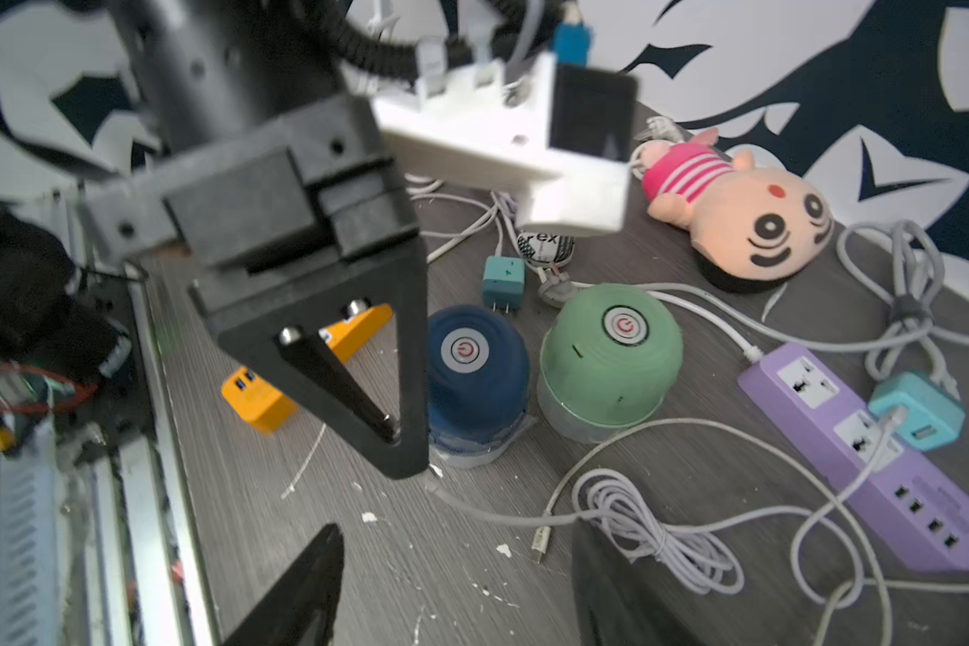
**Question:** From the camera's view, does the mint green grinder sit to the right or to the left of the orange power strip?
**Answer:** Right

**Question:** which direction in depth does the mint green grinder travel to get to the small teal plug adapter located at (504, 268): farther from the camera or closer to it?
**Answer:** Farther

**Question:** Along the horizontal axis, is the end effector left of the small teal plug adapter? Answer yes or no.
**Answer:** Yes

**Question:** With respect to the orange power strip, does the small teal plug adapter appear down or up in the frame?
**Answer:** Up

